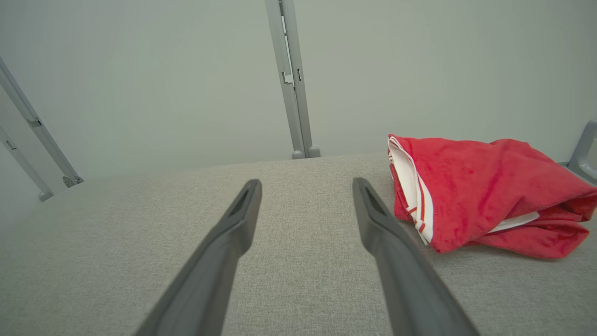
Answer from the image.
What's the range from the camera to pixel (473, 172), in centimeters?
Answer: 25.3 centimeters
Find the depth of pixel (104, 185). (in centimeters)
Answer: 52.2 centimeters
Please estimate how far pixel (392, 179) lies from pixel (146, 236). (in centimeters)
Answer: 37.3 centimeters
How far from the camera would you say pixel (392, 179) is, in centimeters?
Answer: 35.7 centimeters
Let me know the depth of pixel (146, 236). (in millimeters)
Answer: 323 millimeters
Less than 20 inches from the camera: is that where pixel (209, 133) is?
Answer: no
